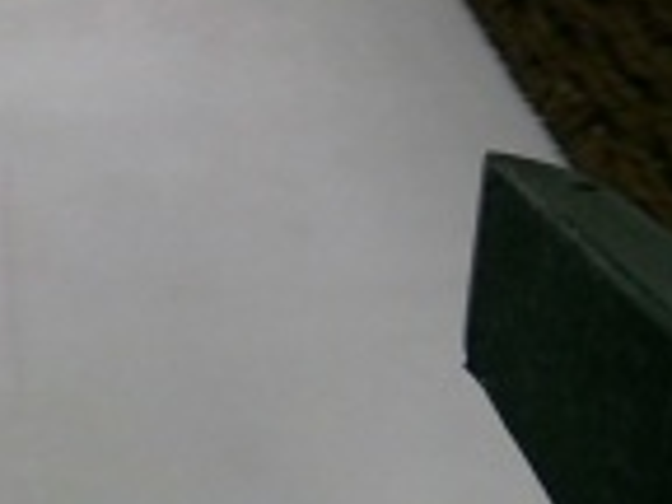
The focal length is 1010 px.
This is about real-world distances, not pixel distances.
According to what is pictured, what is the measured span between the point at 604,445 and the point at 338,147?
14.5 centimetres

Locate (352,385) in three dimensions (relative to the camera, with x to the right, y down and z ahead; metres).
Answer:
(0.002, 0.024, 0.190)

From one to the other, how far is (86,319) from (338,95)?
0.087 metres

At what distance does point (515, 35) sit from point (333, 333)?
10.0cm

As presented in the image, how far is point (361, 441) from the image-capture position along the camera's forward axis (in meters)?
0.184

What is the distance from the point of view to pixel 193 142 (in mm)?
212

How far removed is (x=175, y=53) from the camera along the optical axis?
227 mm

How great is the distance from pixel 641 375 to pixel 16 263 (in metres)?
0.127

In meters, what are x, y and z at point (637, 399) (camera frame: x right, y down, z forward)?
(0.022, 0.011, 0.083)

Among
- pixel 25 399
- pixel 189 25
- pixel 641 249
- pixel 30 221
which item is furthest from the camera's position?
pixel 189 25

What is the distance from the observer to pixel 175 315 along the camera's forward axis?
0.186m

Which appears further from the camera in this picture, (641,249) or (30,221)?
(30,221)

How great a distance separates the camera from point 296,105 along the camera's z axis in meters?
0.229

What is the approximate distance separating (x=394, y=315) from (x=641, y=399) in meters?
0.121

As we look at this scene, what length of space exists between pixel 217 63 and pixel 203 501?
0.344 ft

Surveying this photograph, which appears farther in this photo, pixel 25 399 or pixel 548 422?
pixel 25 399

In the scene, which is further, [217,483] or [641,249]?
[217,483]

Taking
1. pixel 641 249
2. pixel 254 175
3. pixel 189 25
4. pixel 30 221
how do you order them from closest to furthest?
pixel 641 249
pixel 30 221
pixel 254 175
pixel 189 25

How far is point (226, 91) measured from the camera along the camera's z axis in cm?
22.5

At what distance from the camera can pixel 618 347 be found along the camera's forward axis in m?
0.085

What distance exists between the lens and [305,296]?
19.8 centimetres

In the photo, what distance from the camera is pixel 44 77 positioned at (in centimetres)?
21.0

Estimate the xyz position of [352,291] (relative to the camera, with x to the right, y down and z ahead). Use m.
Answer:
(0.002, 0.007, 0.203)
